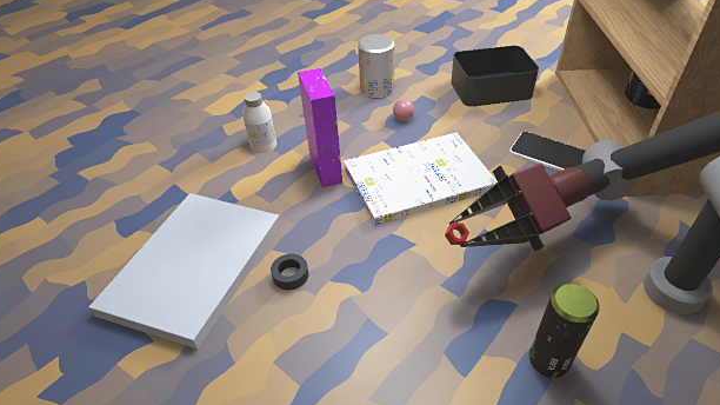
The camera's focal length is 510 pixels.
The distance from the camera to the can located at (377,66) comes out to 1.048 m.
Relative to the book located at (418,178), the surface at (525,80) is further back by 0.164 m.
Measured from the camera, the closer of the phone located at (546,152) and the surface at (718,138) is the surface at (718,138).
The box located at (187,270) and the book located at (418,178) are 0.398 m apart.
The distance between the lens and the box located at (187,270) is 0.750 m.
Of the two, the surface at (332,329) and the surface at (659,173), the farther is the surface at (659,173).
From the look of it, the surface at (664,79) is 0.775 m from the camera.
